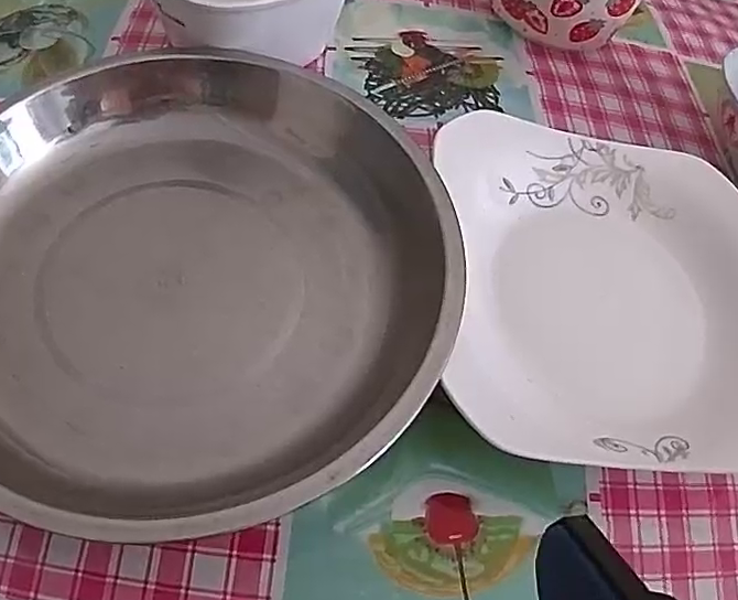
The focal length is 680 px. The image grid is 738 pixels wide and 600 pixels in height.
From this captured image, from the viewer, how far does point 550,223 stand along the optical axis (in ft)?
1.04

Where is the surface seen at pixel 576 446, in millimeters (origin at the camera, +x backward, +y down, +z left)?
(-237, 52, -78)

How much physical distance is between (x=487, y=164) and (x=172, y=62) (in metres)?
0.16

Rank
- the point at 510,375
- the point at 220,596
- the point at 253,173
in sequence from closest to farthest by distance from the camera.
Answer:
1. the point at 220,596
2. the point at 510,375
3. the point at 253,173

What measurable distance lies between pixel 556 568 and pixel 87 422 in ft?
0.64

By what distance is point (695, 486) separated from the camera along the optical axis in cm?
26.0

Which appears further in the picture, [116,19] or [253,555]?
[116,19]

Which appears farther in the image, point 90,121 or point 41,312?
point 90,121

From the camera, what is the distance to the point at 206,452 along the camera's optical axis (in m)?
0.24

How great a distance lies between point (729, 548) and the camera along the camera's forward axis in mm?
246

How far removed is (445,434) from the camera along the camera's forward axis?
258 mm

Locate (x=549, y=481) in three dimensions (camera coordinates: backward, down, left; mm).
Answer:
(-253, 69, -72)

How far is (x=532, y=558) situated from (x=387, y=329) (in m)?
0.11

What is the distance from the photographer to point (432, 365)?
23.5 centimetres

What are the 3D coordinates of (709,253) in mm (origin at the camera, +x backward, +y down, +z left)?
(-312, -25, -174)

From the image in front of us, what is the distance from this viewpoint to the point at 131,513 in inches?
7.93

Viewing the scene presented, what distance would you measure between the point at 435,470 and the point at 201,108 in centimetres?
20.6

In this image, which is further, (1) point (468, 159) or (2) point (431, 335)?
(1) point (468, 159)

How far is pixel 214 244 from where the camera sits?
292 mm

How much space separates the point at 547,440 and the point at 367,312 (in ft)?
0.30

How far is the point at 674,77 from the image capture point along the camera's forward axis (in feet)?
1.38

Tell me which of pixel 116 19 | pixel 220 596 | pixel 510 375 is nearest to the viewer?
pixel 220 596

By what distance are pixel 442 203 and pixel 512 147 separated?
67 mm
